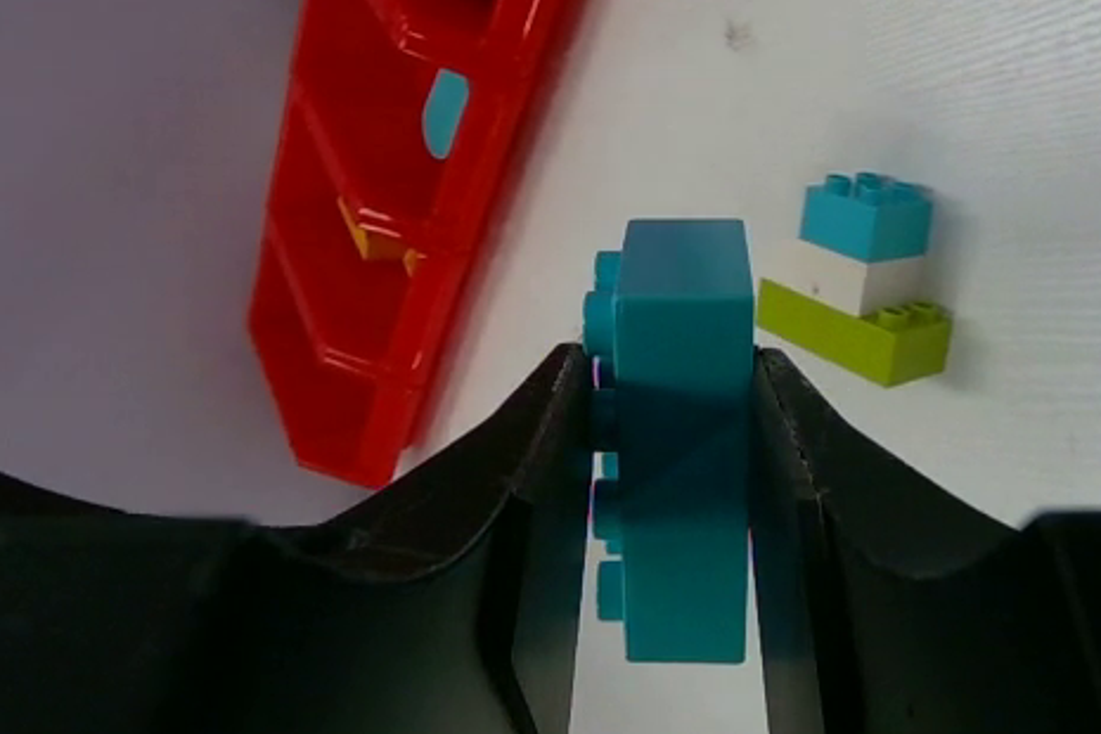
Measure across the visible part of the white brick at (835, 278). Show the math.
True size ≈ 5.3 cm
Edge pixels: (770, 269), (923, 290)
Size in pixels = √((923 - 770)² + (290 - 269)²) = 154 px
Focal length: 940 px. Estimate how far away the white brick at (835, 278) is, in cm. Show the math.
Depth = focal length × true size / size in pixels = 940 × 5.3 / 154 = 32.4 cm
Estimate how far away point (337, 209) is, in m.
0.681
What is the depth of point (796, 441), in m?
0.100
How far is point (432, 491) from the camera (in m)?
0.087
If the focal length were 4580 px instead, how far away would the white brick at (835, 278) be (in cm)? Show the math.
Depth = focal length × true size / size in pixels = 4580 × 5.3 / 154 = 157.6 cm
